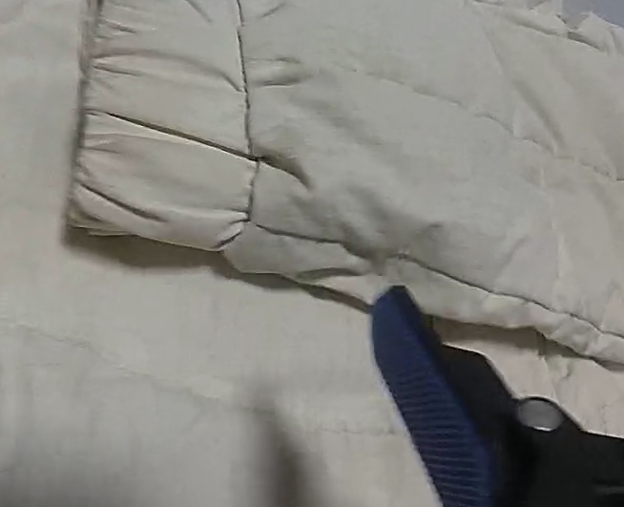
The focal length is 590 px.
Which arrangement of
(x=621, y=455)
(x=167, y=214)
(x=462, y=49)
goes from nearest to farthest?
(x=621, y=455) → (x=167, y=214) → (x=462, y=49)

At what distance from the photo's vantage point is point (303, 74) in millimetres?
183

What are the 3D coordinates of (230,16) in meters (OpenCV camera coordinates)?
(-0.026, -0.081, 0.188)

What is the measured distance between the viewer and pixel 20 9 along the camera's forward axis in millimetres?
178

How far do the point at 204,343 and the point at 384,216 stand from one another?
0.210 ft

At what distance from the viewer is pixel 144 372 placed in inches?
6.08

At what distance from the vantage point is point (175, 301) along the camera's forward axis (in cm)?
17.0

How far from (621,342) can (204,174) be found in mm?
194

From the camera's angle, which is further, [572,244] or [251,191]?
[572,244]

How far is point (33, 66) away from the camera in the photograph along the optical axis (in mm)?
172

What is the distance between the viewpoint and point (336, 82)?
0.607 ft

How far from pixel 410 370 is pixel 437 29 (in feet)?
0.612

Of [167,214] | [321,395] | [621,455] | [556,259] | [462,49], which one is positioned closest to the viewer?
[621,455]

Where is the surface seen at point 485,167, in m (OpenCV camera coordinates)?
(0.064, -0.029, 0.207)

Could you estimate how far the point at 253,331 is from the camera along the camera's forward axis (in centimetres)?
17.7

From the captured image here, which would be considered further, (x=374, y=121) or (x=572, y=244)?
(x=572, y=244)

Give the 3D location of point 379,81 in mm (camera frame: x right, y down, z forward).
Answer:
(24, -57, 195)

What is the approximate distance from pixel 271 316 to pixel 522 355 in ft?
0.346

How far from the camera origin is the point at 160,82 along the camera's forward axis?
16.7 centimetres

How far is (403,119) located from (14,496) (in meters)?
0.159

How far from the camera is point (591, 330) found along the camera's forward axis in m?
0.223

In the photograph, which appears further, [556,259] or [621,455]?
[556,259]
